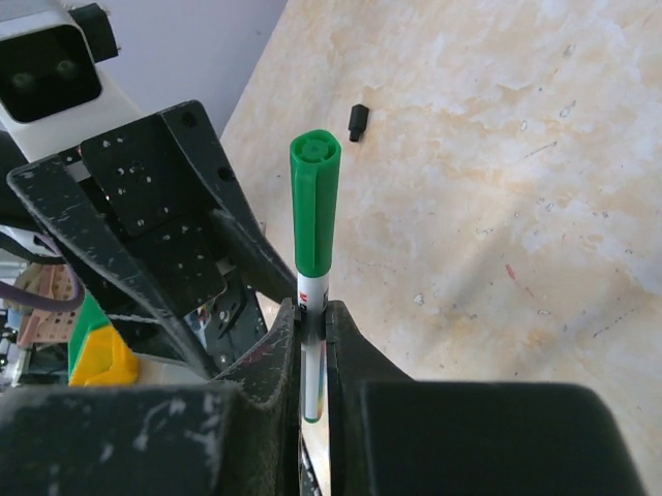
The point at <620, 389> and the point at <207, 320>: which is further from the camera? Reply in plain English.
Of the point at <620, 389> and the point at <207, 320>, the one with the larger depth is the point at <207, 320>.

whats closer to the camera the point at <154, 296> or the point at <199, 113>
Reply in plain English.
Between the point at <154, 296> and the point at <199, 113>, the lens is nearest to the point at <154, 296>.

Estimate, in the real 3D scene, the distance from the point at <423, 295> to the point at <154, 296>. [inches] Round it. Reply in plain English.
Straight-line distance, the point at <423, 295> to the point at <154, 296>: 7 inches.

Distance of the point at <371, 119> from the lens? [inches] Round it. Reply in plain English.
The point at <371, 119> appears at a camera distance of 15 inches.

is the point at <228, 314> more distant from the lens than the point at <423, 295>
Yes.

